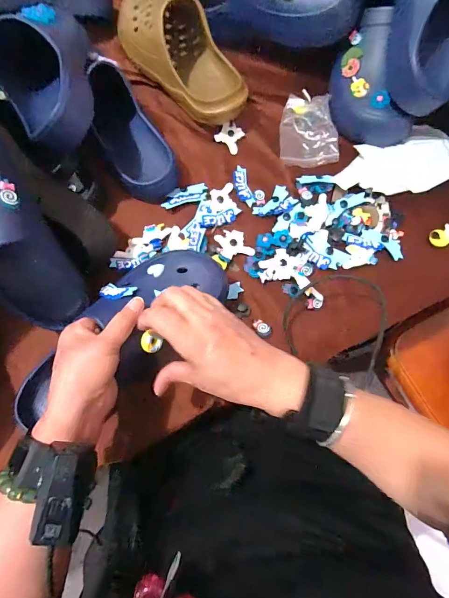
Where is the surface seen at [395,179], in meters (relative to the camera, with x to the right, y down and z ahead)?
(0.235, -0.165, 0.476)

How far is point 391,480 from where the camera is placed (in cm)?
29.2

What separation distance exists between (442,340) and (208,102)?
22.56 inches

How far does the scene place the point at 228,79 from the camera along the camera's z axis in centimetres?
52.0

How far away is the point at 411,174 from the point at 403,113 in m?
0.088

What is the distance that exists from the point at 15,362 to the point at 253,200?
391 mm

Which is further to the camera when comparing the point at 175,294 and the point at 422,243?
the point at 422,243

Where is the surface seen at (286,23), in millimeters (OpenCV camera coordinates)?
(91, -403, 504)

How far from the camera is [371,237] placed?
0.469 metres

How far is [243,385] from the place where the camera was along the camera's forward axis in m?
0.300

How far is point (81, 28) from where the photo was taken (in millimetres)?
483

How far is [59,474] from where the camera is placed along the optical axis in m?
0.251

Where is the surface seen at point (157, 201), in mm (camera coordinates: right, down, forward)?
(-95, -140, 495)

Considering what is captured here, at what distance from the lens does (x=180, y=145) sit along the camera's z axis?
1.793ft

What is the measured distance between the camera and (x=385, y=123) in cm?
49.6

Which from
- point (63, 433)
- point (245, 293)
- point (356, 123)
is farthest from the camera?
point (356, 123)

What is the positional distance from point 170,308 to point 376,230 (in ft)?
1.044

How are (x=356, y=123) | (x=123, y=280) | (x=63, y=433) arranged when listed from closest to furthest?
1. (x=63, y=433)
2. (x=123, y=280)
3. (x=356, y=123)

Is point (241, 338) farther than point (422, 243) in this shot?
No

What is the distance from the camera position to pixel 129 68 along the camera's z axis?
57.6cm

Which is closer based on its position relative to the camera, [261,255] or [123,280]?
[123,280]

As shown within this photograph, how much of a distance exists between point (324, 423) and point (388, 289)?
0.256 metres

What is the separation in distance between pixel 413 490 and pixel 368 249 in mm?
291
